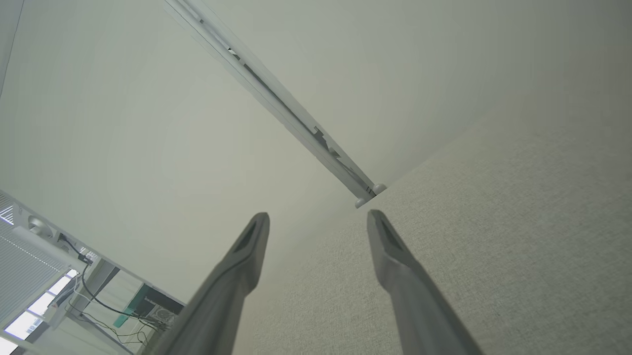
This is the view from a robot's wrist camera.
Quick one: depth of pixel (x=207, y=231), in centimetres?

84.9

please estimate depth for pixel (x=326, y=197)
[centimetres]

74.6

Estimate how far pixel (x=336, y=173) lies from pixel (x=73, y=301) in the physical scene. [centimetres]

136.4

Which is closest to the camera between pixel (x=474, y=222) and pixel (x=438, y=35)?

pixel (x=474, y=222)

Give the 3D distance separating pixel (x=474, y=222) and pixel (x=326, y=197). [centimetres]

51.3

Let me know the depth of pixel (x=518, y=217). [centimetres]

22.0

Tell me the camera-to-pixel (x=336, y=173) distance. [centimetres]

70.8

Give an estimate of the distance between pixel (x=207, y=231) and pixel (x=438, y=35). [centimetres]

86.7

